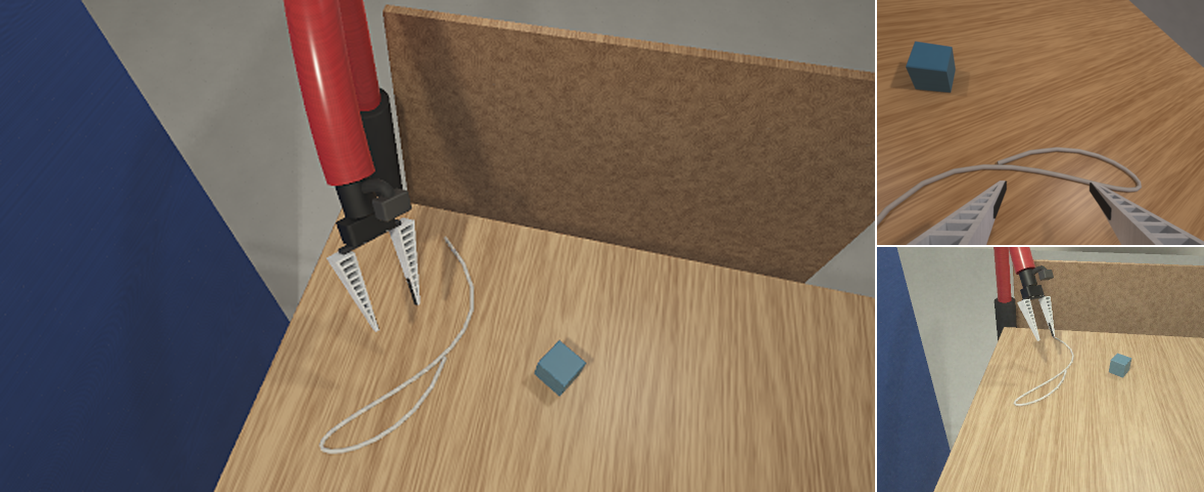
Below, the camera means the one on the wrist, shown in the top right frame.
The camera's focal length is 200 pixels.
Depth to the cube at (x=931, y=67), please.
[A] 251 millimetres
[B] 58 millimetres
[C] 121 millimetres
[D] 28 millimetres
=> A
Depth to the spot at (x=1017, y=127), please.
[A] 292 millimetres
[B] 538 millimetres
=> A
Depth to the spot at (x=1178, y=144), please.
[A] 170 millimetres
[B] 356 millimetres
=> B
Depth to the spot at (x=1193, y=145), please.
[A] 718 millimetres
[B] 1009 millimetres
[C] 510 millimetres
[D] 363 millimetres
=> D
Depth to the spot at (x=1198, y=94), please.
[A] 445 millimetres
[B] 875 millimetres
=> A
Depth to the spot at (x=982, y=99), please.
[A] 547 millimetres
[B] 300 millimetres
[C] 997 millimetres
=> B
